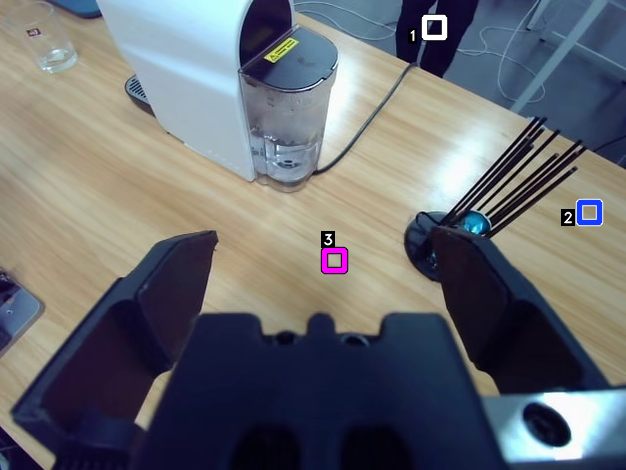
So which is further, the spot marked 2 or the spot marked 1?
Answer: The spot marked 1, by depth.
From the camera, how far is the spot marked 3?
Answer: It's roughly 384 mm from the lens.
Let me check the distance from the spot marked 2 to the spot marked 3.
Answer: 432 mm
